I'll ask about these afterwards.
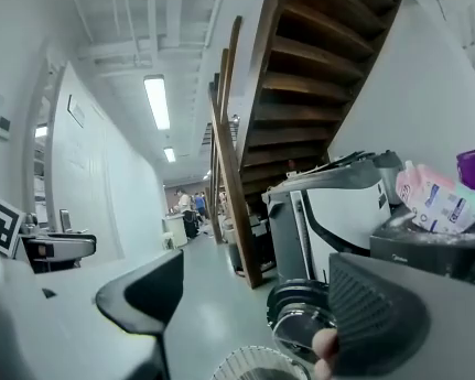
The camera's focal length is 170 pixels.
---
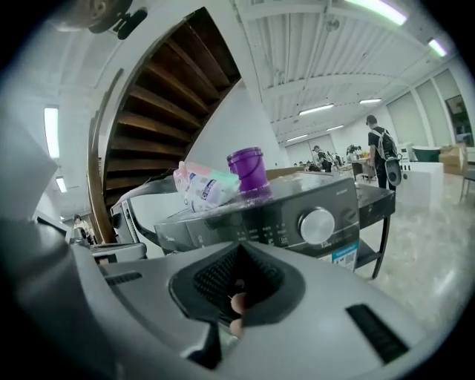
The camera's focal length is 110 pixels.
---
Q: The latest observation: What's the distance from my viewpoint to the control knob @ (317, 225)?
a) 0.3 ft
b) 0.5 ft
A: b)
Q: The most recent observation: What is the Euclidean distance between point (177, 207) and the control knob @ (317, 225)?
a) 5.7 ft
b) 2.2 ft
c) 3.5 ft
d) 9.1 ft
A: b)
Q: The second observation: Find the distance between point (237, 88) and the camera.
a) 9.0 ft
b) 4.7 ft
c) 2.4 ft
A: b)
